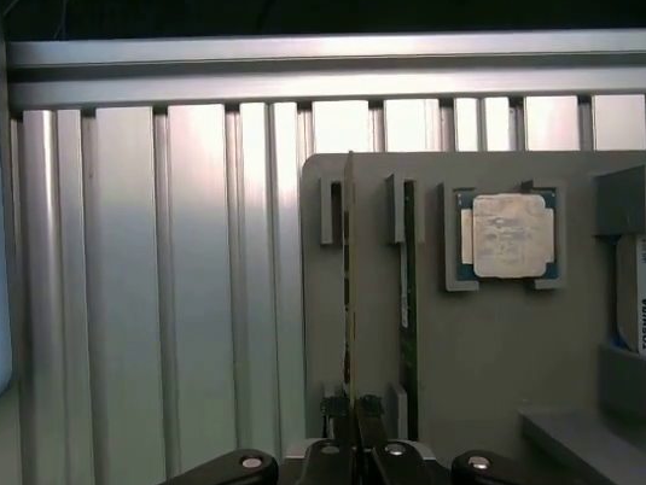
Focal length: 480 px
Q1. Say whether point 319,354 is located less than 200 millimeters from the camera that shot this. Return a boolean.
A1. false

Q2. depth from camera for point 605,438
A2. 222 millimeters

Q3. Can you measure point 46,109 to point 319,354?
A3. 203 millimeters

